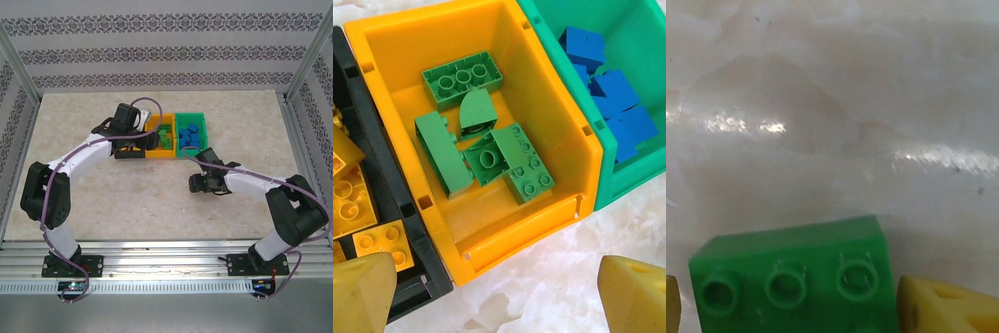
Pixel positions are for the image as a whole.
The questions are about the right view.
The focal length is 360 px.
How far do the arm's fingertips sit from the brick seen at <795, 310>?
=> 9 millimeters
